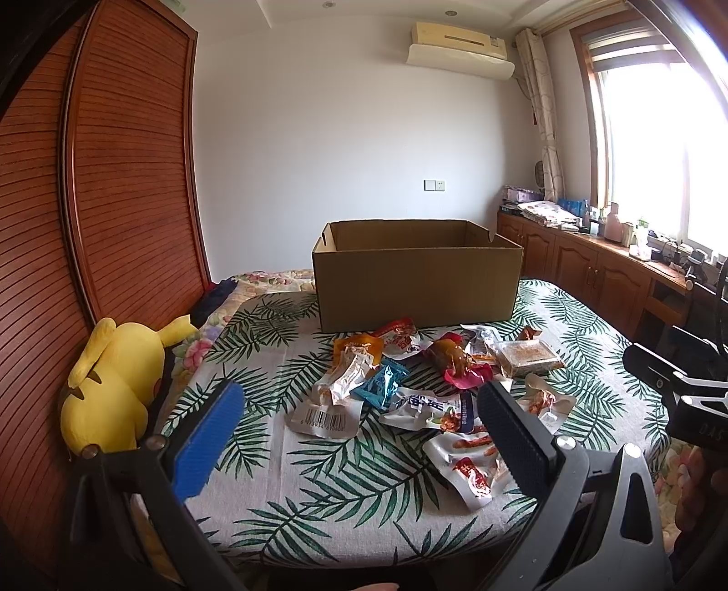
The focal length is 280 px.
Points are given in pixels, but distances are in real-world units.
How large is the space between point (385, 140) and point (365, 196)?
46.4cm

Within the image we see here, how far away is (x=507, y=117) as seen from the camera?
1.762 meters

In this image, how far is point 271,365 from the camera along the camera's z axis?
33.7cm

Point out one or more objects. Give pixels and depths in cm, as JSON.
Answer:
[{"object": "cardboard box", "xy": [417, 282], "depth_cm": 37.2}]

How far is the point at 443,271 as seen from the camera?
0.367 m

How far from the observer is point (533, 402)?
0.232 metres

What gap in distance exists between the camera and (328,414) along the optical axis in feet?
0.825

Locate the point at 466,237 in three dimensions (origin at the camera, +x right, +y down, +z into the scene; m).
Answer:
(0.226, -0.138, 0.564)

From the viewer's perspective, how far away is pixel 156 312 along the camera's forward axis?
0.784m

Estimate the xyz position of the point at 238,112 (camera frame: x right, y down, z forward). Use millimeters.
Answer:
(-946, -1445, 1633)

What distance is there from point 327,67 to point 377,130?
66.2cm

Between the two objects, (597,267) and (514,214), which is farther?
(514,214)

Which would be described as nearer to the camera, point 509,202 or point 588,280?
point 588,280

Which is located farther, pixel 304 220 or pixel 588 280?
pixel 304 220

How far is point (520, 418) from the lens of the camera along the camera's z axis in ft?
0.244

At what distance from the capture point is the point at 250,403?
276 millimetres

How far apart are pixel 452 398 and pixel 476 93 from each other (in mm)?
2442

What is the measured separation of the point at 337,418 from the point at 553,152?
2309mm
